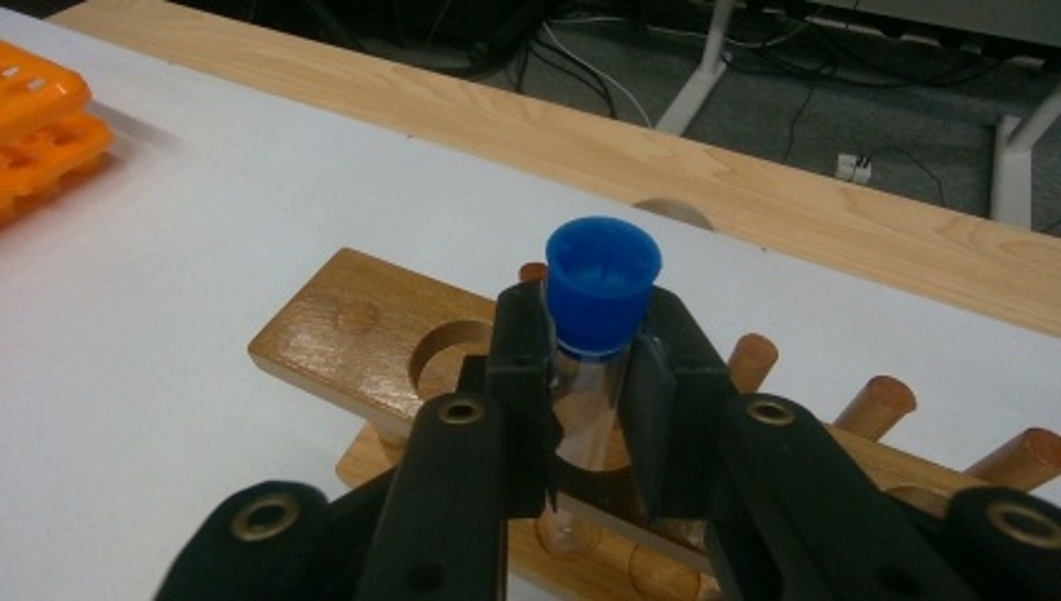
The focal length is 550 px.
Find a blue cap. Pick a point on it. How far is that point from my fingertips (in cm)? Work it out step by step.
Where the fingertips would meet: at (572, 331), depth ≈ 11.2 cm
Blue cap: at (601, 256), depth ≈ 7.8 cm
Forward = object depth - fingertip depth = 7.8 - 11.2 = -3.4 cm
Right of the fingertips ≈ 0.1 cm
Down from the fingertips ≈ -1.3 cm
Total distance = sqrt(forward^2 + right^2 + down^2) = sqrt((-3.4)^2 + 0.1^2 + (-1.3)^2) = 3.6 cm
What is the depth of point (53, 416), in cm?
20.2
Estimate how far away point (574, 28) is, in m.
1.763
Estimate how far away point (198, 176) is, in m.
0.292
